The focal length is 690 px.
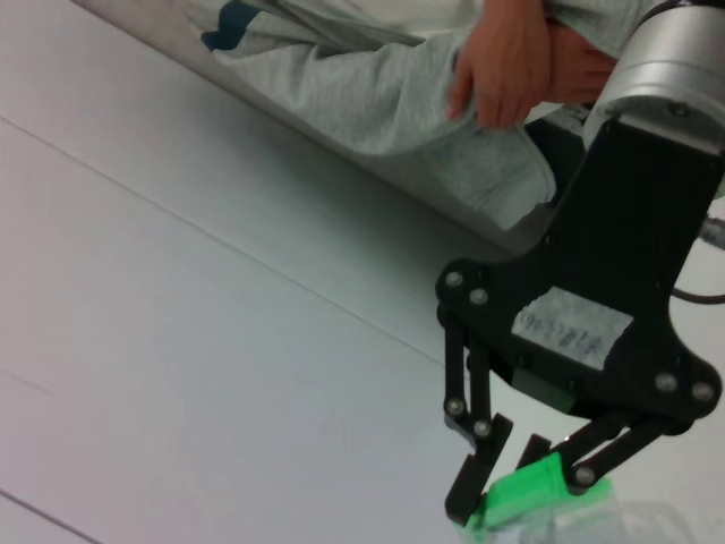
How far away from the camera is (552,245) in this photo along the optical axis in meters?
0.271

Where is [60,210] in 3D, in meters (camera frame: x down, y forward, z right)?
(-0.065, 0.700, -0.296)

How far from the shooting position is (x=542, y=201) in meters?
0.809

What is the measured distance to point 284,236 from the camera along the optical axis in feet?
2.844

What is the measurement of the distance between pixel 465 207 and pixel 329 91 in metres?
0.388

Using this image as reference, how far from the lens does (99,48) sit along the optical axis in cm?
100.2

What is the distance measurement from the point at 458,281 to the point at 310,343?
470 millimetres

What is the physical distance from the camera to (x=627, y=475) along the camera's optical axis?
18.06 inches

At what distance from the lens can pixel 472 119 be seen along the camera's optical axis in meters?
0.759

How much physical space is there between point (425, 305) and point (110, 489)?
0.498 metres

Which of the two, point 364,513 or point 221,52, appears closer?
point 364,513

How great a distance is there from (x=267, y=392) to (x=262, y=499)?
0.116 meters

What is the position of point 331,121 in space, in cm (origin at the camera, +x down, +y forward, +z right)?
(-18.3, 82.4, -2.8)

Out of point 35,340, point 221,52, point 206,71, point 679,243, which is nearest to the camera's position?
point 679,243

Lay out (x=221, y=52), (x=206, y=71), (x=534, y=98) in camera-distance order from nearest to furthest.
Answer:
1. (x=534, y=98)
2. (x=221, y=52)
3. (x=206, y=71)

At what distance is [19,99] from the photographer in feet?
2.658

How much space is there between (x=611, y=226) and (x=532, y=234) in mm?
885

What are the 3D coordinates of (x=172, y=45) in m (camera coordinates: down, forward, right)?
(-0.357, 1.081, -0.283)

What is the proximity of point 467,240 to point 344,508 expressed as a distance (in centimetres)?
61.9

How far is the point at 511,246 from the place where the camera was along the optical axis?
115.6 cm

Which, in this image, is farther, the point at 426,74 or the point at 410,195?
the point at 410,195

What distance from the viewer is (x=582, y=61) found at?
683mm
